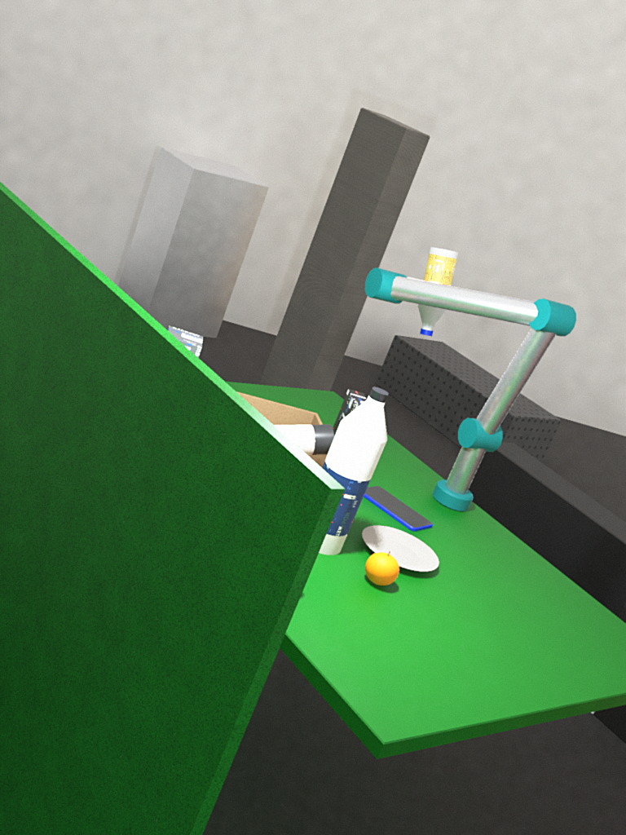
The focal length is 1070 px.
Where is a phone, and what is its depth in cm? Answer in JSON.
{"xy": [396, 509], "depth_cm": 221.7}
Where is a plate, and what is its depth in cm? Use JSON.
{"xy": [401, 547], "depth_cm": 206.4}
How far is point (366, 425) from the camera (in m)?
1.85
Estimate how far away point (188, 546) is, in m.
1.32
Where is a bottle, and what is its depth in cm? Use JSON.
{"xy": [354, 463], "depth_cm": 186.6}
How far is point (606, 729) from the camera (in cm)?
305.9
